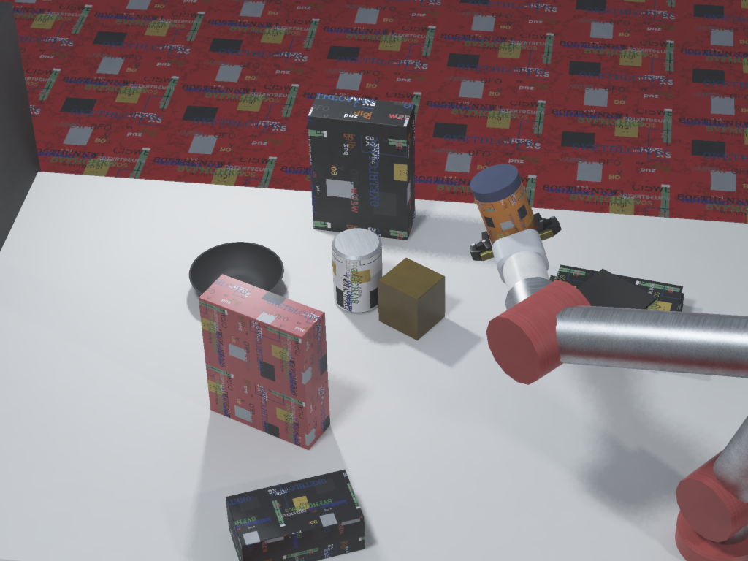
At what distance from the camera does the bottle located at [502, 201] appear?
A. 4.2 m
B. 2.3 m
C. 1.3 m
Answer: B
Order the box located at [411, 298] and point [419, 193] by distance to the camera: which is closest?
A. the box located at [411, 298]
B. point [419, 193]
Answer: A
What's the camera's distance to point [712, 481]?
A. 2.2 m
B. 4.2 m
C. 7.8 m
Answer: A
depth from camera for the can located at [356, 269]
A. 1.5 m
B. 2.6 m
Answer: B
